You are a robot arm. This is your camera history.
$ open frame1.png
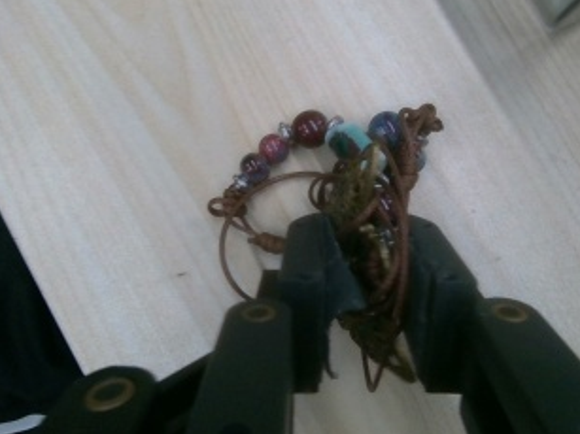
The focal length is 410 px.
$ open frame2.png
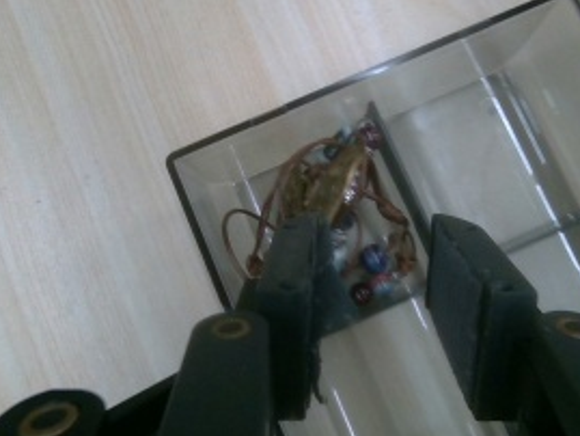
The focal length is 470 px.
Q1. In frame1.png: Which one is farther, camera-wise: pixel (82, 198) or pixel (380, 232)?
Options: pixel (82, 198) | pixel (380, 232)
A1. pixel (82, 198)

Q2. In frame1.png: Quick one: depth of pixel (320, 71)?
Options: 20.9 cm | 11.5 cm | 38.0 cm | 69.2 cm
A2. 11.5 cm

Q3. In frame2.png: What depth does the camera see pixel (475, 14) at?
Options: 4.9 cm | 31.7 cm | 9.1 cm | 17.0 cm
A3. 17.0 cm

